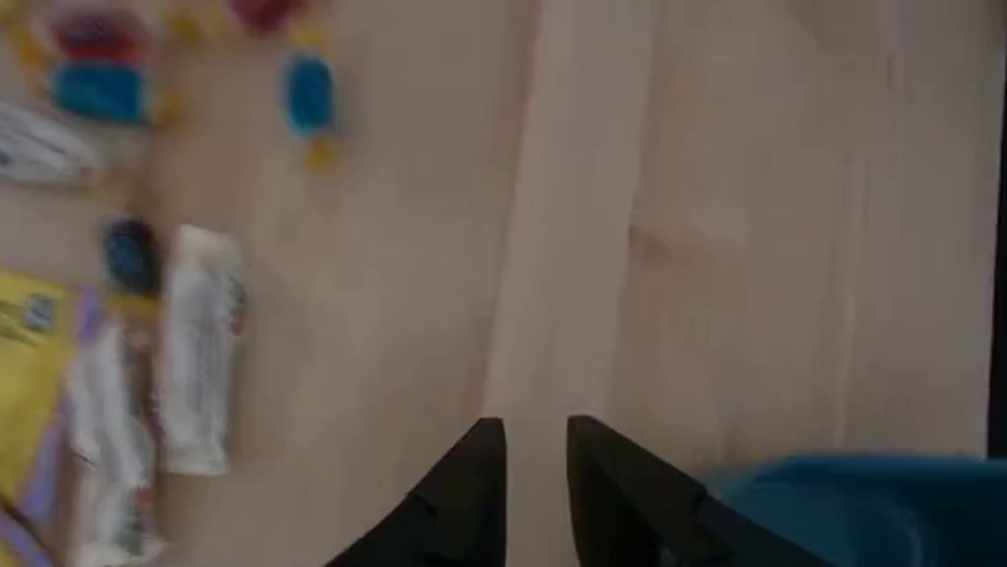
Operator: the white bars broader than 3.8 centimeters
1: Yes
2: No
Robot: 2: No
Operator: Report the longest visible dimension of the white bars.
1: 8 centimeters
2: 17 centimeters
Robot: 1: 8 centimeters
